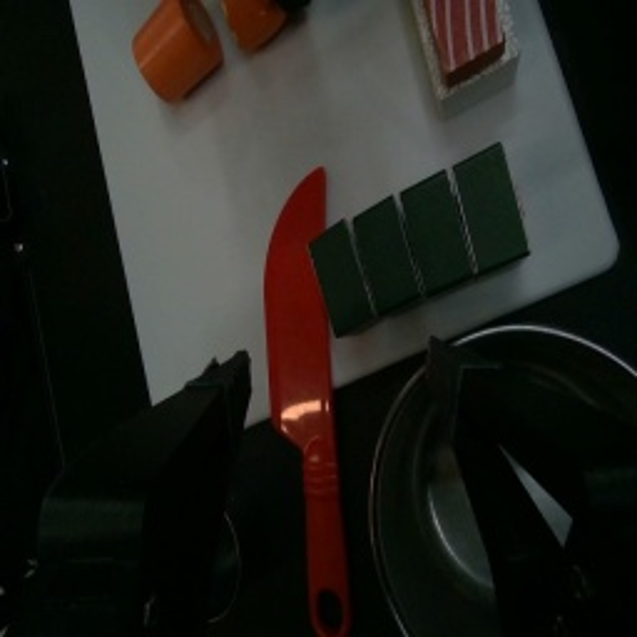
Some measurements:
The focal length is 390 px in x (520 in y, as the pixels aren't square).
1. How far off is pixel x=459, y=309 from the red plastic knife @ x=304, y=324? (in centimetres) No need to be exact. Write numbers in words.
eight centimetres
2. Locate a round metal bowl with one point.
x=419, y=508
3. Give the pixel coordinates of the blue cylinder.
no blue cylinder visible
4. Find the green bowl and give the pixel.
not visible
